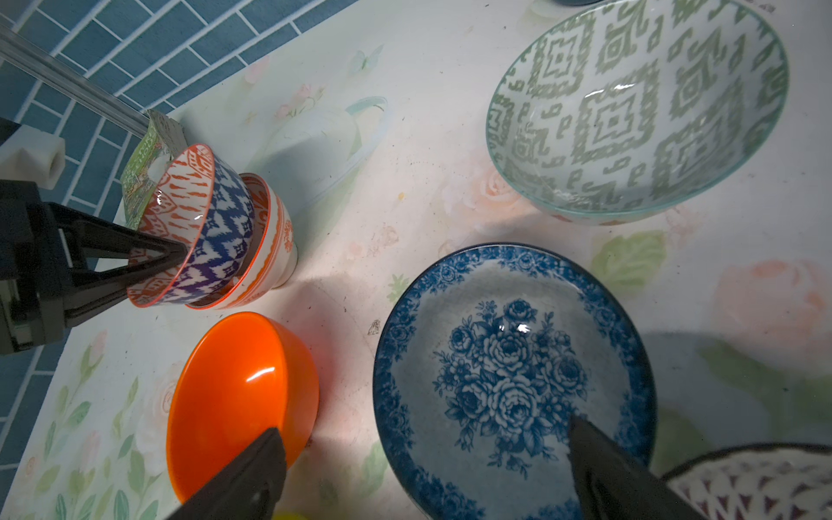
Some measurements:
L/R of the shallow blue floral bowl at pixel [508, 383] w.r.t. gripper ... right
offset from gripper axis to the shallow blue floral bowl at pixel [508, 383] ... right 4.9 centimeters and down 4.1 centimeters
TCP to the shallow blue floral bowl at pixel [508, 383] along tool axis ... 6.0 centimeters
